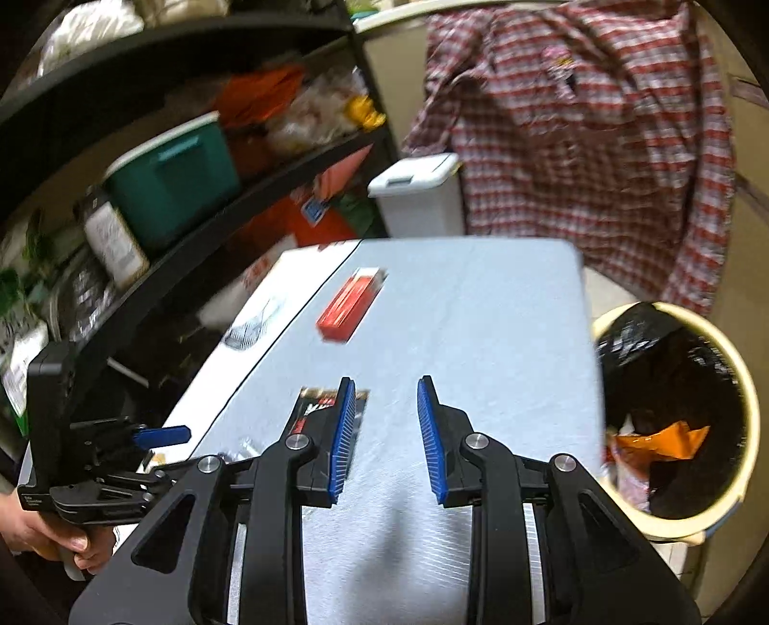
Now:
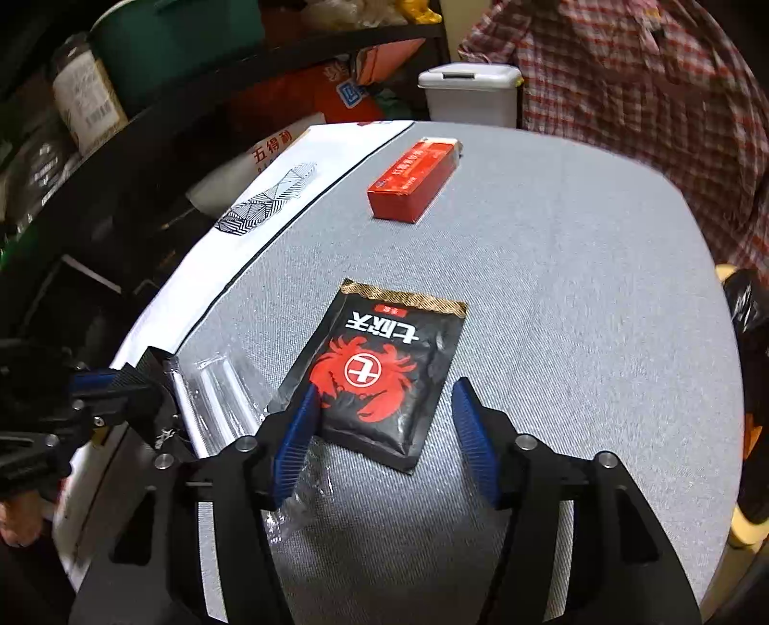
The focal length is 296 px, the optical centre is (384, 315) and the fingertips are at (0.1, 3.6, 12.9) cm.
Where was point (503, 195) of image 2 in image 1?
[408, 311]
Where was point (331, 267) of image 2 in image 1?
[297, 376]
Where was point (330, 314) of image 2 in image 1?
[296, 408]
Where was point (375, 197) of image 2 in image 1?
[320, 327]
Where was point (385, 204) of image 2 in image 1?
[327, 331]
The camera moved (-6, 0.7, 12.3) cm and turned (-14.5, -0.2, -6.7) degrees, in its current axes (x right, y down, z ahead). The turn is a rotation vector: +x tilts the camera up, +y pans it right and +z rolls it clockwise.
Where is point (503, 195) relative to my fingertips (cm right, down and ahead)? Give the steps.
Same point in image 1: (408, 311)
Lens distortion: too large to triangulate
Estimated depth ≈ 20.4 cm
Right of the camera ≈ 9.3 cm
Down from the camera ≈ -9.3 cm
Offset = (right, down, depth) - fingertips = (9.3, -9.3, 20.4) - (0.1, 3.6, 12.9) = (9.2, -12.9, 7.5) cm
Would the fingertips close on that exact spot? no
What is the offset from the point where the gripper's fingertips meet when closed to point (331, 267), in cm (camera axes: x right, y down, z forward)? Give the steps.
Same point in image 1: (297, 376)
Lens distortion: too large to triangulate
Estimated depth ≈ 19.1 cm
Right of the camera = (x - centre x) * depth / focal length = (331 - 384) * 19.1 / 296 = -3.4 cm
Down from the camera = (y - centre y) * depth / focal length = (267 - 315) * 19.1 / 296 = -3.1 cm
Offset = (right, down, depth) - fingertips = (-3.4, -3.1, 19.1) - (0.1, 3.6, 12.9) = (-3.5, -6.7, 6.2) cm
Would the fingertips close on that exact spot? no
